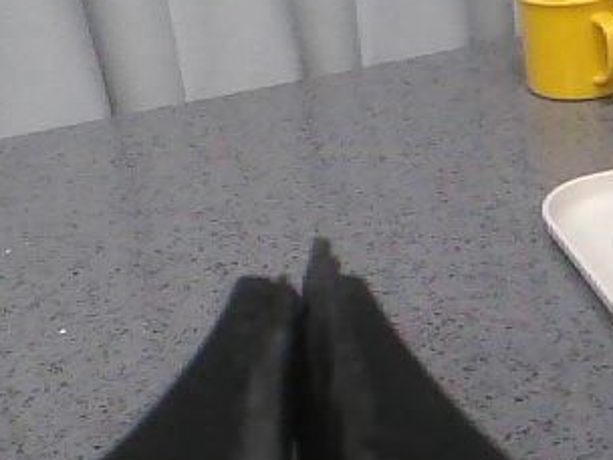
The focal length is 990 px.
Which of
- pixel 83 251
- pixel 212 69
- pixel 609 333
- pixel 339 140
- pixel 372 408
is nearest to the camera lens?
pixel 372 408

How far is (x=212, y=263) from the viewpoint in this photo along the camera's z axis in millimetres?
520

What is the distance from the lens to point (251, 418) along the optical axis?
86 mm

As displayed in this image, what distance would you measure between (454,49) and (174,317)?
37.3 centimetres

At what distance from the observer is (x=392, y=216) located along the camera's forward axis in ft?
1.746

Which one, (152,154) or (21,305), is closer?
(21,305)

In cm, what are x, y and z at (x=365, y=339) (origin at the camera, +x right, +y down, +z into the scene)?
(0.6, 1.1, 10.2)

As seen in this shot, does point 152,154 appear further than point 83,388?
Yes

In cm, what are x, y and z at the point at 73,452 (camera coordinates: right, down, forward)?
(-9.2, 8.7, 40.5)

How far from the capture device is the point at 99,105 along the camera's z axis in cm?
72.9

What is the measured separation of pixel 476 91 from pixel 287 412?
600 millimetres

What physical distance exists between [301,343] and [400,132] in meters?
0.527

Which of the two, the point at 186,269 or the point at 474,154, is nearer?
the point at 186,269

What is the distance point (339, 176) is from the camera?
1.927 ft

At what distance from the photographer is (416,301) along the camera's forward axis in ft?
1.503

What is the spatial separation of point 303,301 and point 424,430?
0.040 meters

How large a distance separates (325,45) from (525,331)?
0.380 m

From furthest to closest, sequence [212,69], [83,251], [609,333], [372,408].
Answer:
[212,69]
[83,251]
[609,333]
[372,408]

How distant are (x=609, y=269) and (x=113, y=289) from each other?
24.4 centimetres

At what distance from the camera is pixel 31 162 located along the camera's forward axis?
0.684 m

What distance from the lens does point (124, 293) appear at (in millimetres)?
508

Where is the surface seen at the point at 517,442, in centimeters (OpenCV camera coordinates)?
(7.6, 7.6, 36.9)

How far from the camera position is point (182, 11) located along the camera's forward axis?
705 mm
